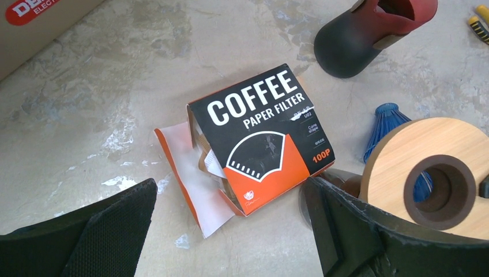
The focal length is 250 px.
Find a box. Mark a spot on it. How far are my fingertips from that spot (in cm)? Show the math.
Where the fingertips would meet: pixel (235, 181), depth ≈ 14.8 cm
Box: pixel (257, 139), depth ≈ 27.1 cm
Forward = object depth - fingertip depth = 27.1 - 14.8 = 12.3 cm
Right of the fingertips ≈ 1.8 cm
Down from the fingertips ≈ -2.5 cm
Straight-line distance = sqrt(forward^2 + right^2 + down^2) = sqrt(12.3^2 + 1.8^2 + (-2.5)^2) = 12.7 cm
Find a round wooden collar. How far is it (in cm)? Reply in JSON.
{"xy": [439, 145], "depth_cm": 19.2}
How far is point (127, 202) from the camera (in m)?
0.107
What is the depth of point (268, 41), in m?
0.357
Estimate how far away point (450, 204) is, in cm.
20.4
